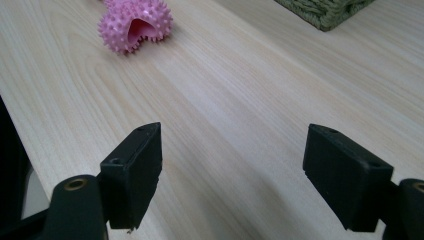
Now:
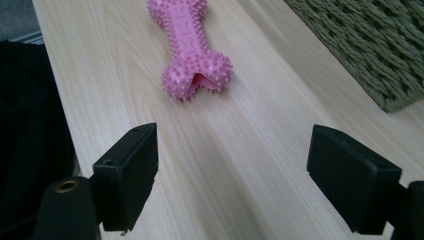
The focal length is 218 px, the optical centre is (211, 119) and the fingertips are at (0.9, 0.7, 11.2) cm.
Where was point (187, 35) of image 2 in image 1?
out of view
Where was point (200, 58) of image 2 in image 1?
[135, 5]
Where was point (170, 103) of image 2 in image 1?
[115, 59]
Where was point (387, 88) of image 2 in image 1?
[317, 5]
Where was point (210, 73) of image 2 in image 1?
[146, 15]
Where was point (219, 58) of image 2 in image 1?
[154, 1]
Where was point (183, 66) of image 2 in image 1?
[118, 13]
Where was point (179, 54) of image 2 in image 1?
[114, 5]
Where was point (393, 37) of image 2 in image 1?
out of view
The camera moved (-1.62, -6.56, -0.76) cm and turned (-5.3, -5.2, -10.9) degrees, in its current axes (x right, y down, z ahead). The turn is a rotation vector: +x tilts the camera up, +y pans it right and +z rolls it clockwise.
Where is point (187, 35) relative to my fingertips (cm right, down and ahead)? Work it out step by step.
Same point in image 1: out of view, so can't triangulate
Estimated depth ≈ 18.4 cm
Right of the camera = (x - centre x) · depth / focal length = (187 - 211) · 18.4 / 218 = -2.0 cm
Down from the camera = (y - centre y) · depth / focal length = (35 - 119) · 18.4 / 218 = -7.1 cm
From the fingertips = (right, down, depth) - fingertips = (-2.0, -7.1, 18.4) - (0.9, 0.7, 11.2) = (-2.9, -7.8, 7.2) cm
Would closing now pinch that exact spot? no
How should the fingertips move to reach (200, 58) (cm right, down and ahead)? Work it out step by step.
Same point in image 1: (135, 5)
Lens distortion: small
Without the rotation = (135, 5) rotated by (5.3, 5.2, 10.9) degrees = (178, -30)
Shift in y = -30 - 58 = -88 px
Pixels from centre = -30 - 119 = -149 px
Depth = (focal length · move down - pixels from centre · move ahead) / shift = (218 · (-6.56) - (-149) · (-0.76)) / (-88) = (-1430.08 - 113.24) / (-88) = -1543.32 / (-88) = 17.5 cm
Right of the camera = (x - centre x) · depth / focal length = (200 - 211) · 17.5 / 218 = -0.9 cm
Down from the camera = (y - centre y) · depth / focal length = (58 - 119) · 17.5 / 218 = -4.9 cm
From the fingertips = (right, down, depth) - fingertips = (-0.9, -4.9, 17.5) - (0.9, 0.7, 11.2) = (-1.8, -5.6, 6.3) cm
Would closing now pinch that exact spot? no
